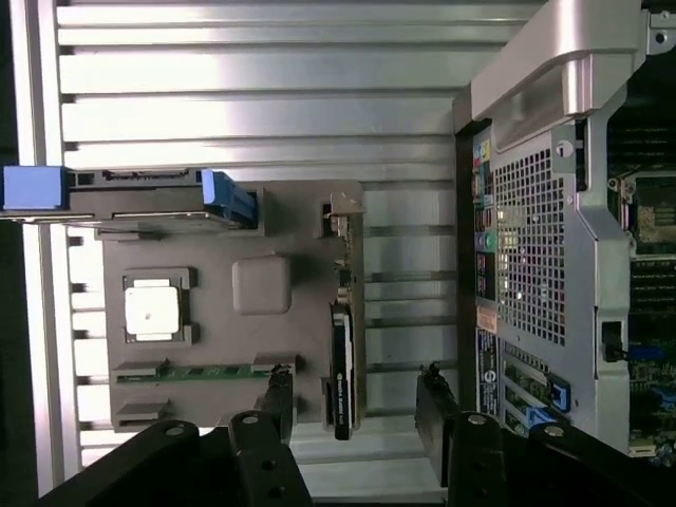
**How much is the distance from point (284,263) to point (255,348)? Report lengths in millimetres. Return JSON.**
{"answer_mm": 165}

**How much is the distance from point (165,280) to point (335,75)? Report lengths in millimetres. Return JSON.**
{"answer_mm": 222}

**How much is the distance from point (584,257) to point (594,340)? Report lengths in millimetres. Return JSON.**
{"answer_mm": 41}

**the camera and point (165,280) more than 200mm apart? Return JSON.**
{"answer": true}

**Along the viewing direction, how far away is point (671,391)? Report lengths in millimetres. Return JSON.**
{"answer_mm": 356}

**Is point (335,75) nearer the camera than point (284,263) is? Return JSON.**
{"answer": false}

